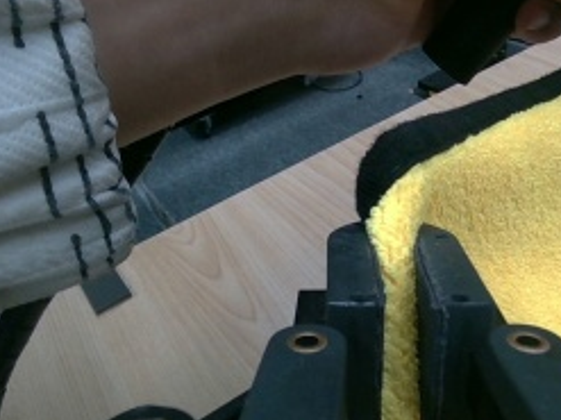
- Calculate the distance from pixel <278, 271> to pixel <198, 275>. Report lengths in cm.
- 4.7 cm
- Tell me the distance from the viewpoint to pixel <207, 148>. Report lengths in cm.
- Looks like 153.4 cm.
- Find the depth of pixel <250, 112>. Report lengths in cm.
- 165.3 cm or so.
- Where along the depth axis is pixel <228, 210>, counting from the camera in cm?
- Its depth is about 33.2 cm.
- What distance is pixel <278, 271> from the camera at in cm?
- It's roughly 28.3 cm from the lens.
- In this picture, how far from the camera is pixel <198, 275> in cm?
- Roughly 29.2 cm.
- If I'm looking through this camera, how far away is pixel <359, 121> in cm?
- The depth is 151.6 cm.
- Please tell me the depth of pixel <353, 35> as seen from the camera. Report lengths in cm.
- 16.4 cm, roughly.
